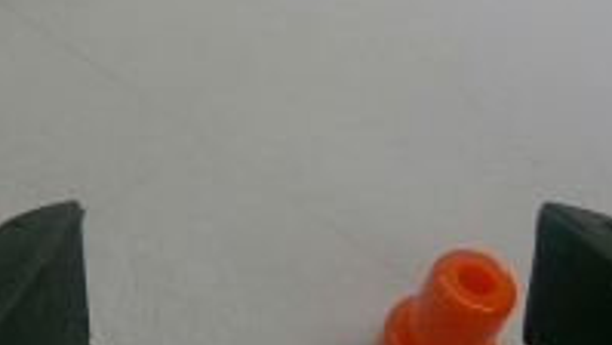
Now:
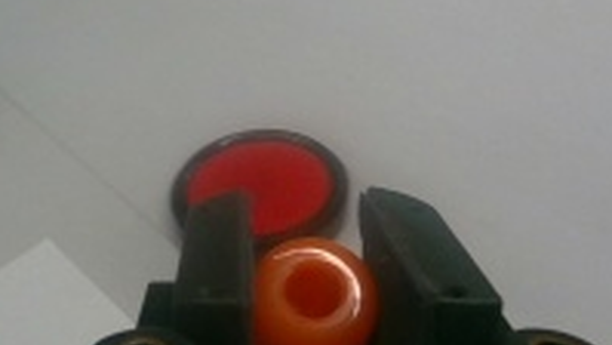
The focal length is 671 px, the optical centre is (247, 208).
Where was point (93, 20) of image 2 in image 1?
out of view
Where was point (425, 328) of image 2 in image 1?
on the gripper
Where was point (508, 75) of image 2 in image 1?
out of view
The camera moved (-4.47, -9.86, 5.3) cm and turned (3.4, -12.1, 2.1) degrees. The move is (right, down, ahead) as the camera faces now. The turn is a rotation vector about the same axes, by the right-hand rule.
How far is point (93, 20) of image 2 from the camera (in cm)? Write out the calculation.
Match in image 1: out of view, so can't triangulate
Depth by eye ≈ 40.2 cm
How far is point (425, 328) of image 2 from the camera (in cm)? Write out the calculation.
Match in image 1: it moves with the camera, so can't triangulate
Depth by eye ≈ 7.4 cm
